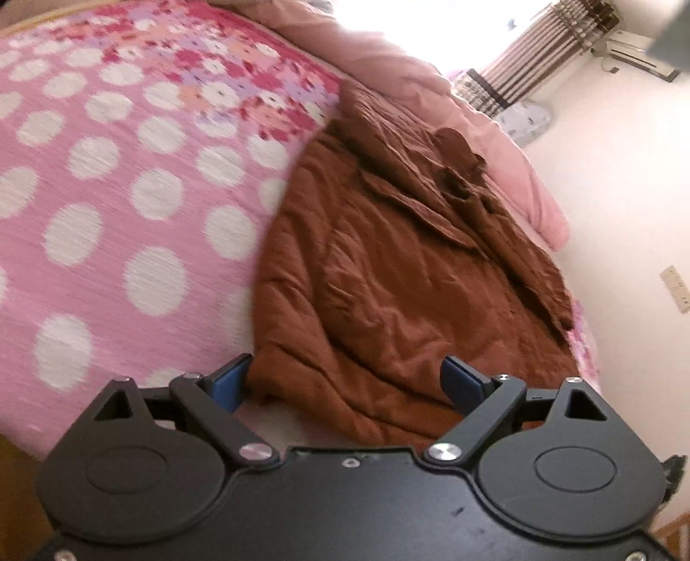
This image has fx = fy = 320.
[INFO] the spot at pixel (550, 205) depth value: 1.072 m
[INFO] Distance (the spot at pixel (266, 199), the spot at pixel (562, 161)): 2.521 m
[INFO] the spot at pixel (403, 310) camera distance: 0.253 m
